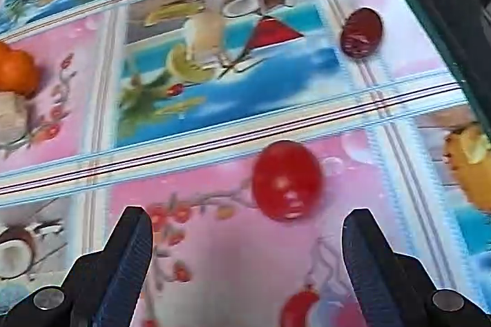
In this gripper camera view, is the red round fruit at 287,182 too wide to fit between fingers that open to 5.4 cm? -> Nope
As the camera sees it, how much left or right, up or down, and forward or back does the red round fruit at 287,182 need to travel to get to the dark red fruit at 360,36? Use cm. -> 4.2 right / 6.2 up / 5.1 forward
